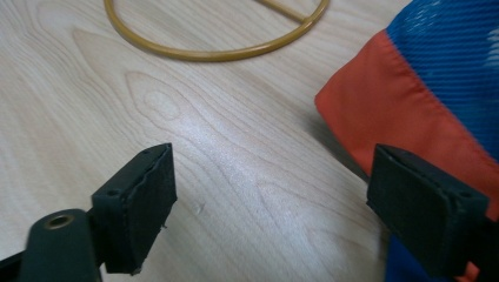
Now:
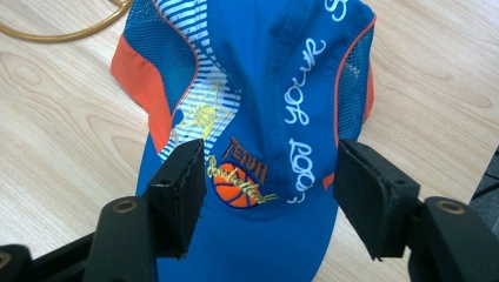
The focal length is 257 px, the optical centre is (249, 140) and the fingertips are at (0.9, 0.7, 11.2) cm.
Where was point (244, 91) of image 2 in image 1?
out of view
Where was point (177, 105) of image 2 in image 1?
out of view
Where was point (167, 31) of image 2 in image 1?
out of view
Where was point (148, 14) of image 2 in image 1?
out of view
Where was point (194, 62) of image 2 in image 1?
out of view
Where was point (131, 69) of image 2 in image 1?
[374, 101]
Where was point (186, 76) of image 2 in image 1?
out of view
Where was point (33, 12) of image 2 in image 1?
[180, 24]
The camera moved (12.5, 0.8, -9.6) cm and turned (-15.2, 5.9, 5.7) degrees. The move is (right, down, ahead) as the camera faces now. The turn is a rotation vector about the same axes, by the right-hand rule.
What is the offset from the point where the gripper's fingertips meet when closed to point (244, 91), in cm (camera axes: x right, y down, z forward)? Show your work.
Match in image 1: out of view, so can't triangulate
Depth by eye ≈ 12.6 cm
Right of the camera = (x - centre x) × depth / focal length = (244 - 249) × 12.6 / 257 = -0.2 cm
Down from the camera = (y - centre y) × depth / focal length = (91 - 140) × 12.6 / 257 = -2.4 cm
Offset = (right, down, depth) - fingertips = (-0.2, -2.4, 12.6) - (0.9, 0.7, 11.2) = (-1.1, -3.1, 1.4) cm
Between the fingers? no
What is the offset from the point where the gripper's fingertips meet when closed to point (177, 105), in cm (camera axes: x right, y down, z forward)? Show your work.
Match in image 1: out of view, so can't triangulate
Depth by eye ≈ 16.4 cm
Right of the camera = (x - centre x) × depth / focal length = (177 - 249) × 16.4 / 257 = -4.6 cm
Down from the camera = (y - centre y) × depth / focal length = (105 - 140) × 16.4 / 257 = -2.2 cm
Offset = (right, down, depth) - fingertips = (-4.6, -2.2, 16.4) - (0.9, 0.7, 11.2) = (-5.5, -2.9, 5.2) cm
Between the fingers? no
